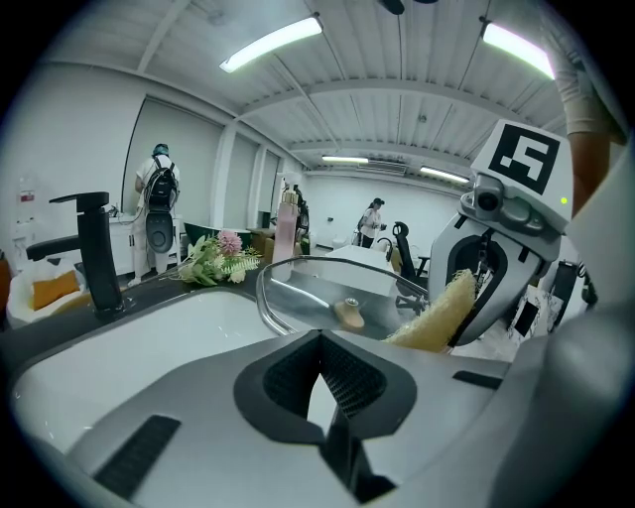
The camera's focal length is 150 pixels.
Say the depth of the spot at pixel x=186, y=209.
Around 2.04 meters.
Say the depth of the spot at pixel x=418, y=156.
Around 2.45 meters.
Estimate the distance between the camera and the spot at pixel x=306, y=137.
Around 3.04 meters.
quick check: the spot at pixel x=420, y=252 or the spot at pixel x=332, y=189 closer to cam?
The spot at pixel x=420, y=252.
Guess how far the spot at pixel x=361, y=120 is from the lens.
Around 2.12 meters.
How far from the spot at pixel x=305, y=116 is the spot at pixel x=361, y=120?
Around 1.06 meters.
